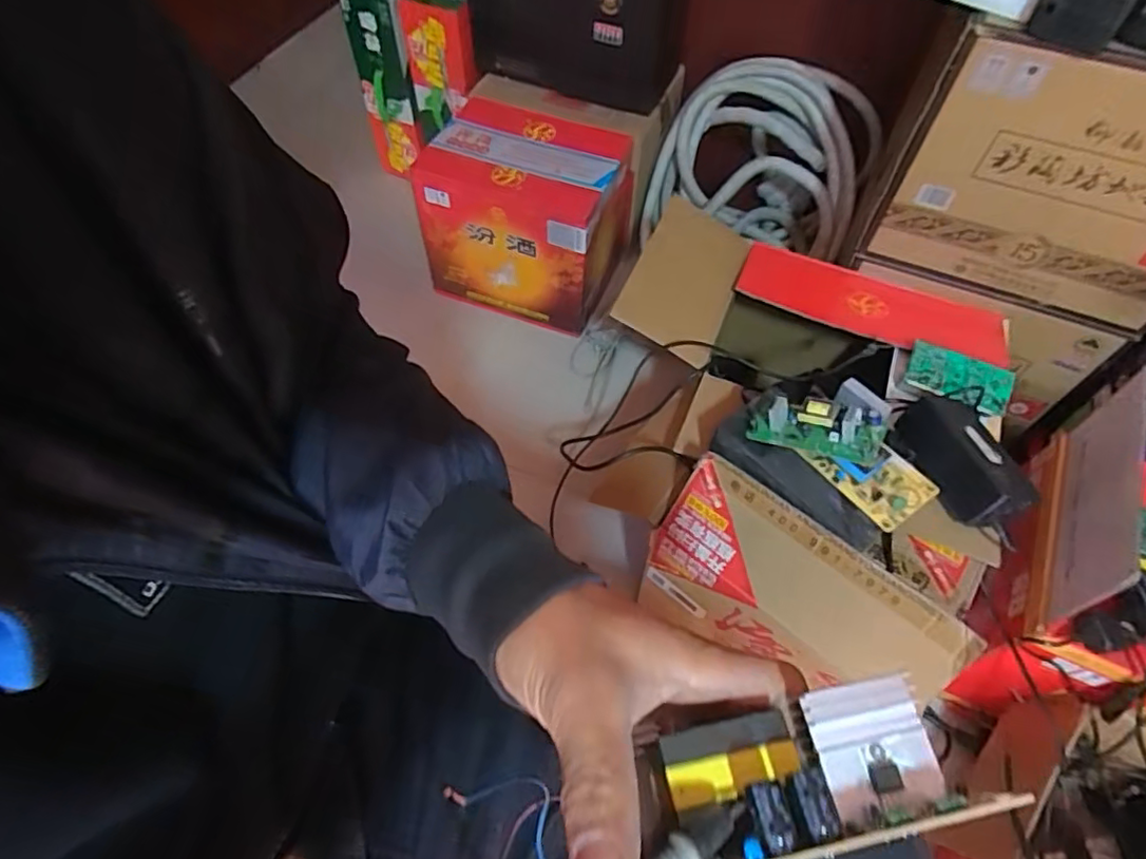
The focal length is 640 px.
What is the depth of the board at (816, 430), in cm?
66.1
